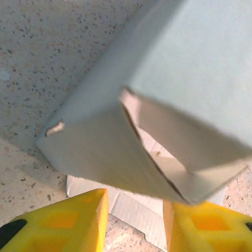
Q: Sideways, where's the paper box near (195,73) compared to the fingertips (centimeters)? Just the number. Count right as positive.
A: +1.5
